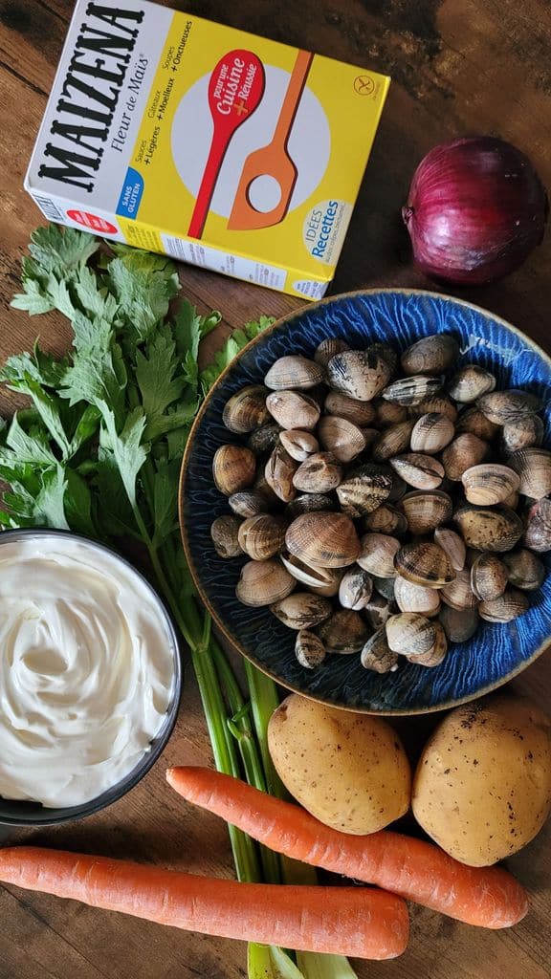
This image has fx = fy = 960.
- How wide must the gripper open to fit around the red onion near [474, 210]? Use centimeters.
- 7.1 centimeters.
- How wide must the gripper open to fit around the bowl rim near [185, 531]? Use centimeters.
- 20.0 centimeters.
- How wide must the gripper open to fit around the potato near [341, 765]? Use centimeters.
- 5.8 centimeters.
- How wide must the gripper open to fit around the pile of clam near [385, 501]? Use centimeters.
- 16.9 centimeters.
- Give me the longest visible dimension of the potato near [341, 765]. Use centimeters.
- 8.4 centimeters.
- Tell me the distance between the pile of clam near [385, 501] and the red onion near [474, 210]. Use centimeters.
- 14.5 centimeters.
